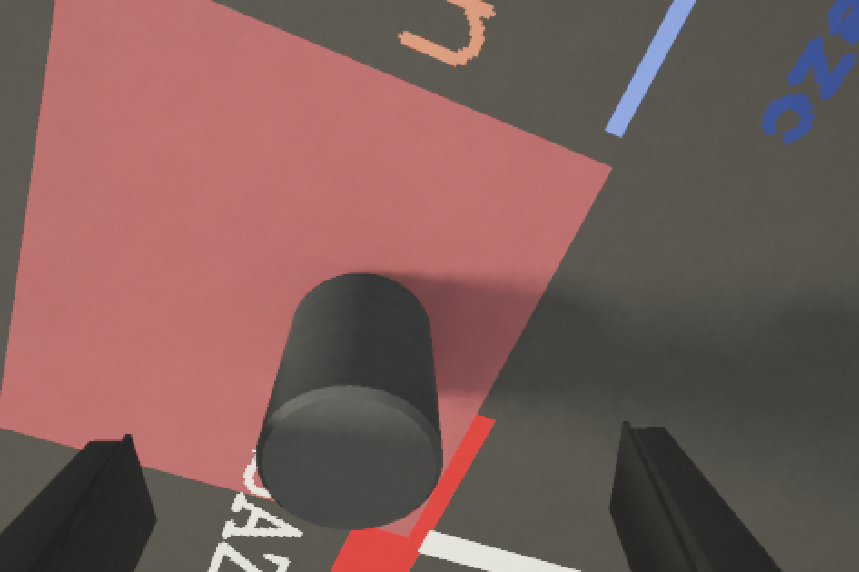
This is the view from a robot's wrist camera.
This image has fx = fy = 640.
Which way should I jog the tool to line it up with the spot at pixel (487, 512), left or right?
right

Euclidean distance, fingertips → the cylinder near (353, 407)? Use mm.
~10 millimetres

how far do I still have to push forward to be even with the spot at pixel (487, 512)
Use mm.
~45 millimetres

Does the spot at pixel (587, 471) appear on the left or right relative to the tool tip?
right

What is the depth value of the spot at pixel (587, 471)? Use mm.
~155 millimetres

